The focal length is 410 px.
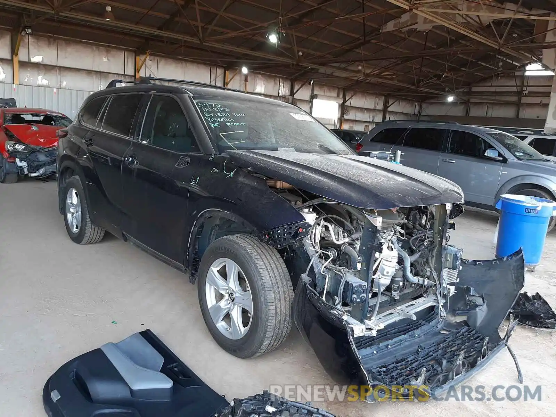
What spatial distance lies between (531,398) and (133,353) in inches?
97.0

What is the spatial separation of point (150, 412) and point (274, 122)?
7.65ft

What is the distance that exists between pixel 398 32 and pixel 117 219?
1544 cm

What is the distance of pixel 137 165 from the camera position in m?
3.32

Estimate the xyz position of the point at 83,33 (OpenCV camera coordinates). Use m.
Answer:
(-6.40, -5.76, 13.57)

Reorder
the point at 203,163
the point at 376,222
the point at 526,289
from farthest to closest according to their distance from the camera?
the point at 526,289 → the point at 203,163 → the point at 376,222

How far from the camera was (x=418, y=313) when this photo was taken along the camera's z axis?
282cm

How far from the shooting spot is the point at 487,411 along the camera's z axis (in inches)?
94.7

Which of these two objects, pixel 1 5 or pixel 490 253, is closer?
pixel 490 253

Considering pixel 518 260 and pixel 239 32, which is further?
pixel 239 32

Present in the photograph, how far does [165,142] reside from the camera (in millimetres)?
3215

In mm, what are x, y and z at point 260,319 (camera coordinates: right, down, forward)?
(-105, 654, 2424)

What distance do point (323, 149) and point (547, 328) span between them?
94.9 inches

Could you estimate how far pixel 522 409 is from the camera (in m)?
2.47

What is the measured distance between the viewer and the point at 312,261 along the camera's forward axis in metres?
2.37

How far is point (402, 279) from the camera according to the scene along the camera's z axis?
281cm

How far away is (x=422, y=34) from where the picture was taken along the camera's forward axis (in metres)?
17.0

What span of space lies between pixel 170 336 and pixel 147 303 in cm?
58

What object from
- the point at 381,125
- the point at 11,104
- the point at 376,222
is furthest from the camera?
the point at 11,104

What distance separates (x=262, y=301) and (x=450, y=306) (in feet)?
5.17

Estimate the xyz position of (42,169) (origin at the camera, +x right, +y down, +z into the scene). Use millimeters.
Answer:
(-4649, -773, 8141)

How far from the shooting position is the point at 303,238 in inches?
92.4

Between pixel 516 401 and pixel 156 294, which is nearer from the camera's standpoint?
pixel 516 401
